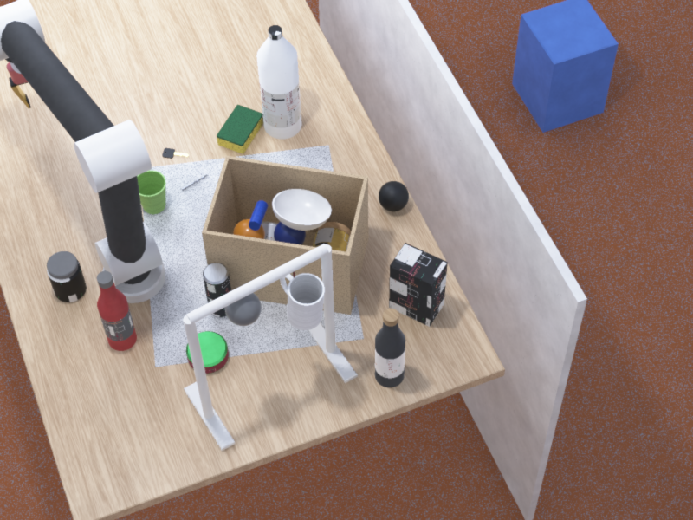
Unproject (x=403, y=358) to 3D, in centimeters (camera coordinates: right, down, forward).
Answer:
(11.2, 19.4, 268.0)

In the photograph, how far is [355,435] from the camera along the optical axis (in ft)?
12.00

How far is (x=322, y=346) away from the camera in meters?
2.79

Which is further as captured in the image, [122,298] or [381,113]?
[381,113]

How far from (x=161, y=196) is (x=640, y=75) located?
2.01 m

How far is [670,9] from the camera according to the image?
4530mm

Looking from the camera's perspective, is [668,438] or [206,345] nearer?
[206,345]

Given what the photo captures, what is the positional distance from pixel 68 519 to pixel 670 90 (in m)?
2.28

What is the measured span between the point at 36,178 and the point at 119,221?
53.8 cm

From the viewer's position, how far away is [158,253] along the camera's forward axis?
280.3 cm

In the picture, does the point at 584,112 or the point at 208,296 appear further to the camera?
the point at 584,112

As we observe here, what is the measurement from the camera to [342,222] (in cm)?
291.3

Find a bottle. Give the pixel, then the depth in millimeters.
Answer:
(390, 351), 2632 millimeters

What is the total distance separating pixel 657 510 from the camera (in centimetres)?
352.3

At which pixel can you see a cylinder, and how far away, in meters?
[258, 215], 2.779 meters

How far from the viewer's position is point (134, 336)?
2803 millimetres

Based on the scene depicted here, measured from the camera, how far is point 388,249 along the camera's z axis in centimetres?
294.1

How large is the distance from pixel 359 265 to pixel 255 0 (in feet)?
2.85

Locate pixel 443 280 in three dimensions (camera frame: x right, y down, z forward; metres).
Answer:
(0.199, 0.042, 2.766)
